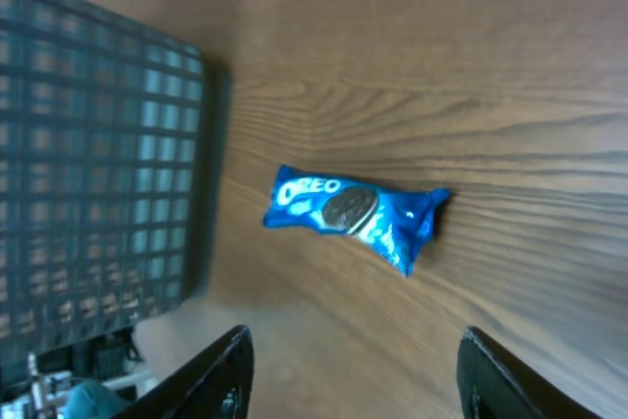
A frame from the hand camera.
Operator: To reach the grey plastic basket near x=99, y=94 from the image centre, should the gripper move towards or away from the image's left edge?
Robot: towards
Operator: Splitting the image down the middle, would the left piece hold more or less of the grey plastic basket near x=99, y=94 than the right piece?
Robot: more
